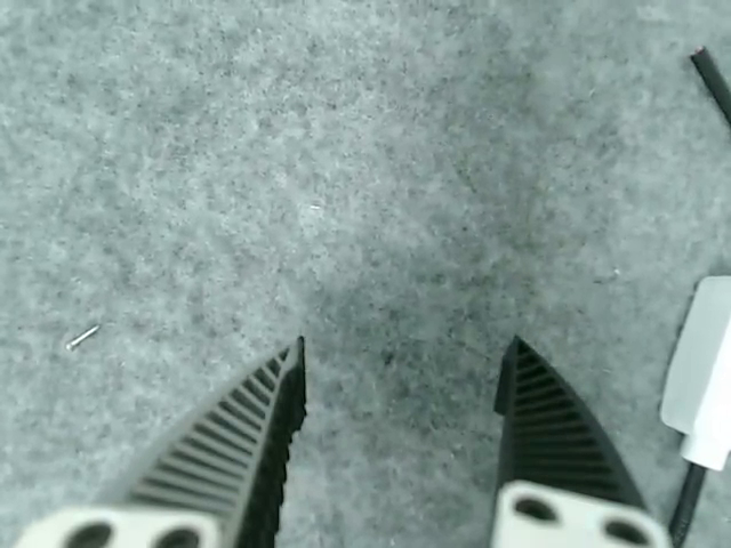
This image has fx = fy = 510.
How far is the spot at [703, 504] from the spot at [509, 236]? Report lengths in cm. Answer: 10.5 cm
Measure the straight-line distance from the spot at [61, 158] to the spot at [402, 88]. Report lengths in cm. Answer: 10.1 cm
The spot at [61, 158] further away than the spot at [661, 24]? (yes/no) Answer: No
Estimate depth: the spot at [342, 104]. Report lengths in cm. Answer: 15.6 cm
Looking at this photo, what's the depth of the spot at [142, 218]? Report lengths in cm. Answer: 14.7 cm
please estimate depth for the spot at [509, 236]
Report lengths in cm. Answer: 16.0 cm
